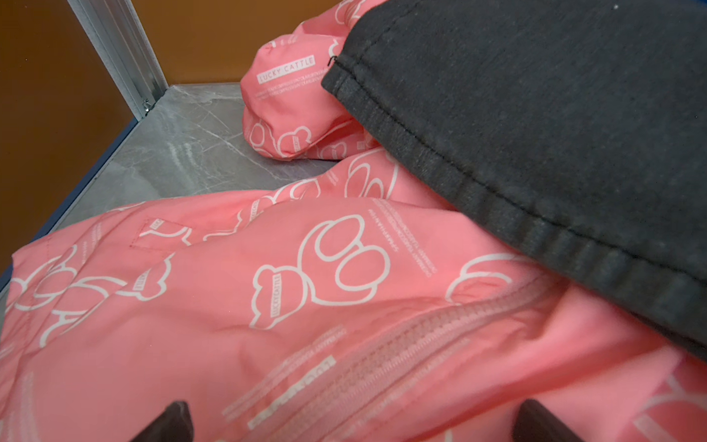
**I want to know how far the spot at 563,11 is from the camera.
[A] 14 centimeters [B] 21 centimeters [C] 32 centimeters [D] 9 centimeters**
A

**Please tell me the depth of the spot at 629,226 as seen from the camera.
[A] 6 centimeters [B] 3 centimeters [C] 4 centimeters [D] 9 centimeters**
D

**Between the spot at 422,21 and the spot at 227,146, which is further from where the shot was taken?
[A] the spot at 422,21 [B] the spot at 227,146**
B

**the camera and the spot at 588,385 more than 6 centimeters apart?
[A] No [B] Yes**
B

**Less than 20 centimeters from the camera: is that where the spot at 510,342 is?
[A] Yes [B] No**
A

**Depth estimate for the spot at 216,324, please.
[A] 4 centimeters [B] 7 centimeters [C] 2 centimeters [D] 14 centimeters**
D

